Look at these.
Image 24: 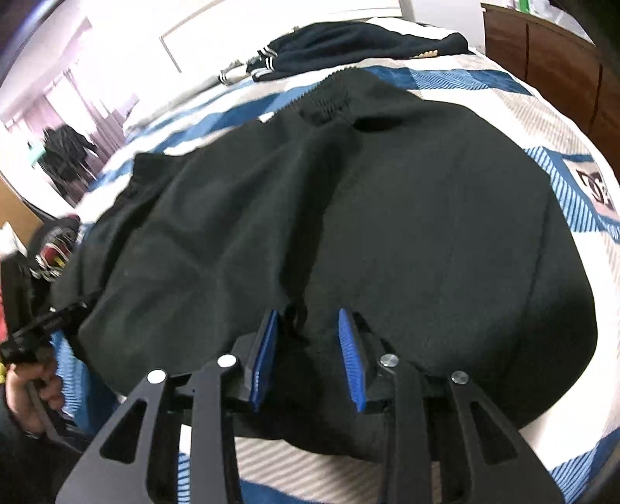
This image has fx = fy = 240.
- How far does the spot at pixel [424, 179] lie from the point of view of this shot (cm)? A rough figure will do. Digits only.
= 13
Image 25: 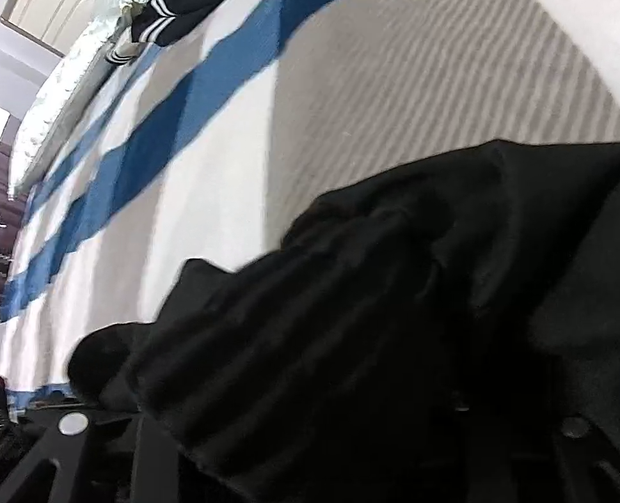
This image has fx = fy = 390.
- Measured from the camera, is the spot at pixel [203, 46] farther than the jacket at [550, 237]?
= Yes
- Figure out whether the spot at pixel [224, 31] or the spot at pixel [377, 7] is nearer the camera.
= spot at pixel [377, 7]
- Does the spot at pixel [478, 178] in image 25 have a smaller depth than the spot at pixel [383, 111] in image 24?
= Yes
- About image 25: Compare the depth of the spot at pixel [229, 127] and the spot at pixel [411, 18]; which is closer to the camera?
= spot at pixel [411, 18]
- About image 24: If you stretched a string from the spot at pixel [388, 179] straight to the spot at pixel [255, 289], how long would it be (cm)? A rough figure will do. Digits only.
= 11
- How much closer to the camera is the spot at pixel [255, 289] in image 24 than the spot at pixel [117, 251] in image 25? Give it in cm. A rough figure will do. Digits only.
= 22
